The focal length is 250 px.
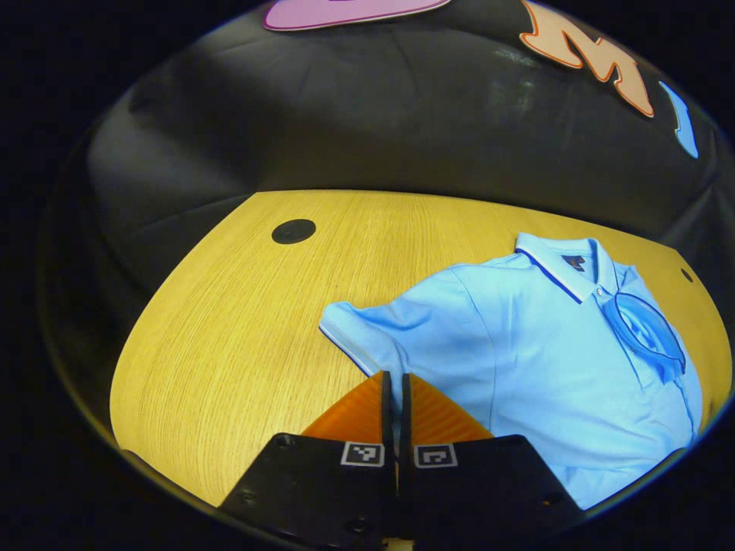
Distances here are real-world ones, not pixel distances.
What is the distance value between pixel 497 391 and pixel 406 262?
148 millimetres

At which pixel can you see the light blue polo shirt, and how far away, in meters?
(547, 360), 0.136 meters

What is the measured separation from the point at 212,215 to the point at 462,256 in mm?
403

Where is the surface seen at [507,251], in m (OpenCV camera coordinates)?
(0.155, -0.032, 0.240)

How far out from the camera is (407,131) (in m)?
0.261

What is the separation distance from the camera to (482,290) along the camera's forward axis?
184 mm

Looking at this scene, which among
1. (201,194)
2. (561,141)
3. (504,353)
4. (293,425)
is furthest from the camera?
(201,194)

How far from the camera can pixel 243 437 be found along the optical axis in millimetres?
104

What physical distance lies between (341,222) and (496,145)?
238 mm

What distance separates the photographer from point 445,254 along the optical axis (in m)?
0.235

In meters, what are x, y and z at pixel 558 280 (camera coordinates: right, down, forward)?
(0.190, 0.004, 0.191)

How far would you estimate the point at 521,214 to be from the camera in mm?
305

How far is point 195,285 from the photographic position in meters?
0.206

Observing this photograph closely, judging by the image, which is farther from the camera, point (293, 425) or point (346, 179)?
point (346, 179)

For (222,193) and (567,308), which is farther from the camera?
(222,193)

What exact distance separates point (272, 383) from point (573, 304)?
0.871 feet

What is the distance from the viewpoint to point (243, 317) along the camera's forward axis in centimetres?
17.8

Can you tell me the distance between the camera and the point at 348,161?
1.005 ft
